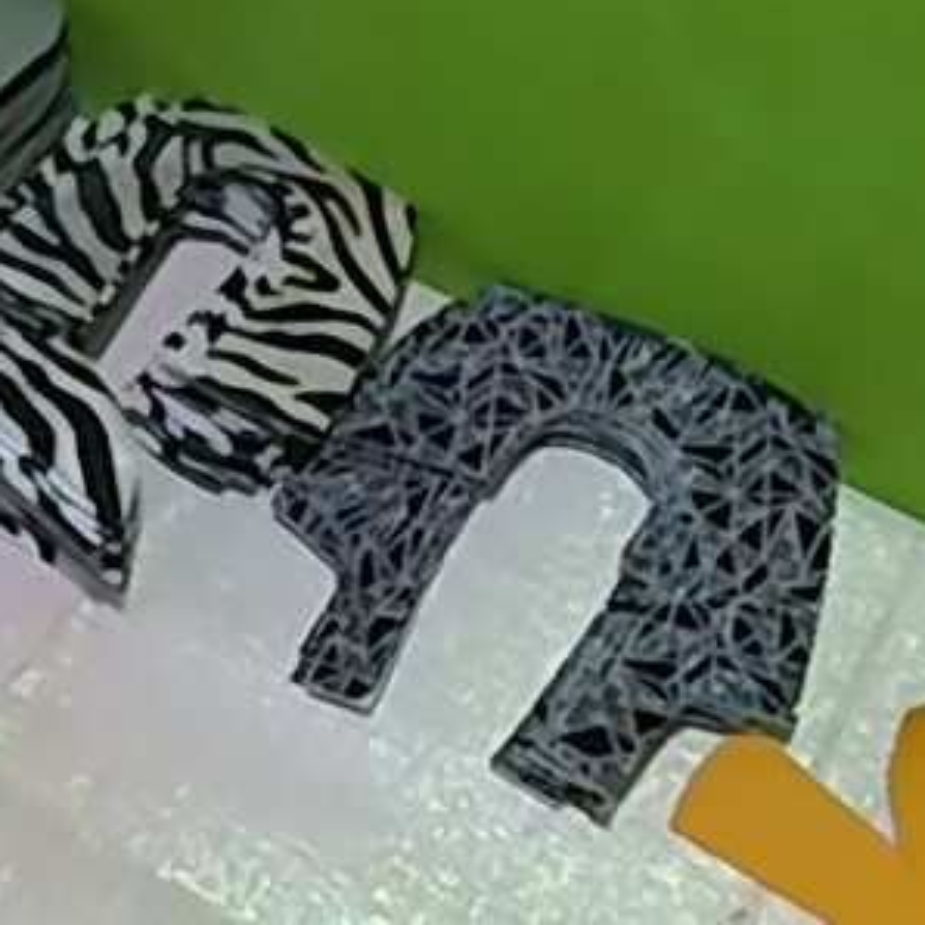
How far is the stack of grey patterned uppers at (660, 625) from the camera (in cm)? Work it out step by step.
Endpoints: (279, 490), (797, 722)
Real span ≈ 20.9 cm
Apparent span = sqrt((797 - 279)^2 + (722 - 490)^2) = 568 px
Focal length ≈ 1820 px
Depth = focal length * real span / apparent span = 1820 * 20.9 / 568 = 67.0 cm
